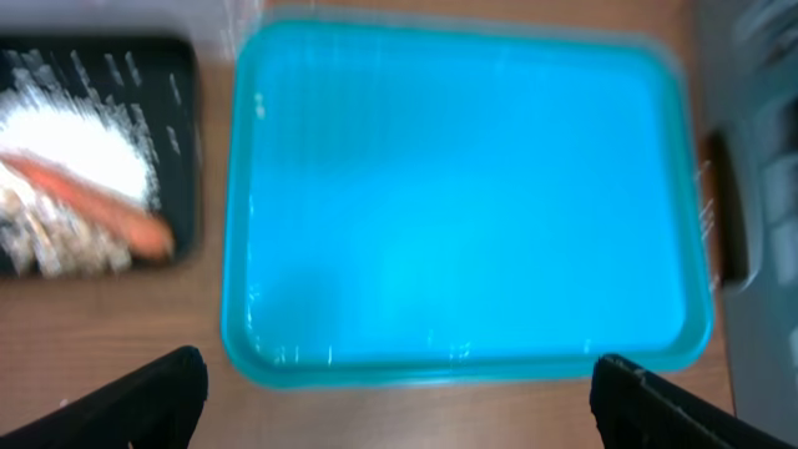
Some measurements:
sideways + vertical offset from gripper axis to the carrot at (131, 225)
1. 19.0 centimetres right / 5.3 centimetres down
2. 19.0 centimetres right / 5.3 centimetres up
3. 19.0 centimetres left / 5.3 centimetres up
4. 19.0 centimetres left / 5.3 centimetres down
4
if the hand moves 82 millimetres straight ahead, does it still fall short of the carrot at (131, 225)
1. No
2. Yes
2
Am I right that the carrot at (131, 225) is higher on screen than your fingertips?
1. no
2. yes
2
